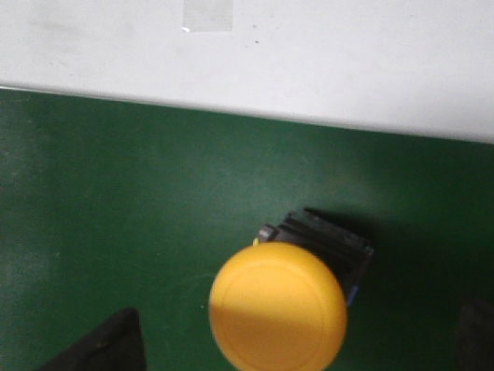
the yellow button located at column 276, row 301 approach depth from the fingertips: 0.01 m.
